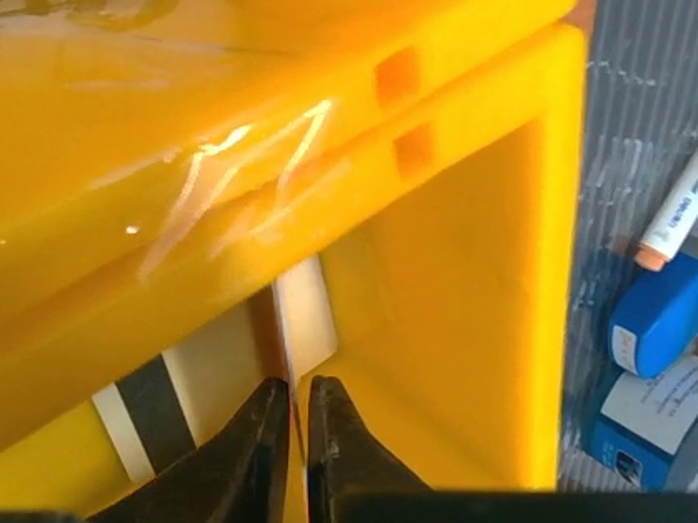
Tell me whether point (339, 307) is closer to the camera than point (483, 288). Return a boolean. False
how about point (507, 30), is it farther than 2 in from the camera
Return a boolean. True
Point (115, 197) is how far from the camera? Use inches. The camera is 2.7 in from point (115, 197).
